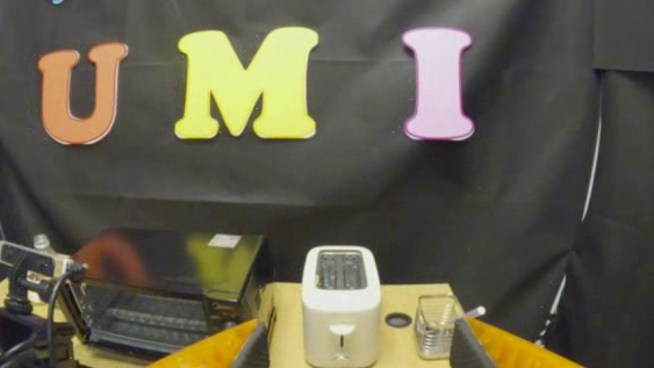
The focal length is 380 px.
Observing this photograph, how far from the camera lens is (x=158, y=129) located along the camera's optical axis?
2.836 feet

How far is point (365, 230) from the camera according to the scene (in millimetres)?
874

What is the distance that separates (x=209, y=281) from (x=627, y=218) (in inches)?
33.59

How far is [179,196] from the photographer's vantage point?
0.889 meters

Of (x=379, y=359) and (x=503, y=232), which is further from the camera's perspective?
(x=503, y=232)

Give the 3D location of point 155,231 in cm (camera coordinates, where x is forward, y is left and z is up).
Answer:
(65.2, 32.8, -10.2)

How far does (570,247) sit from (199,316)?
0.923m

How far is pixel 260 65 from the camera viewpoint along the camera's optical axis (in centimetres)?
83.1

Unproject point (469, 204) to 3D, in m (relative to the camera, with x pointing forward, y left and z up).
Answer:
(0.845, -0.341, -0.057)

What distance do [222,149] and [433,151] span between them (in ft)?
1.632

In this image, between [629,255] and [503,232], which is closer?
[629,255]

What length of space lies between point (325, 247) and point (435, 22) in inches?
24.60

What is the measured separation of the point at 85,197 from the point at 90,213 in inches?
1.97

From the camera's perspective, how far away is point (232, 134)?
861mm

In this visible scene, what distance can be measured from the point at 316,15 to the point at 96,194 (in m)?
0.784

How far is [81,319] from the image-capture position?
484 mm

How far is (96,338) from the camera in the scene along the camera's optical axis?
498 mm

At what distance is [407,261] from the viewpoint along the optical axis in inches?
34.80

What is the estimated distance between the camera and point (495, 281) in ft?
2.885

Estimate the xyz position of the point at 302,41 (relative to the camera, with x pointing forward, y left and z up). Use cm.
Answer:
(81.5, 6.0, 37.9)

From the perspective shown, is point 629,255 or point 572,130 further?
point 572,130
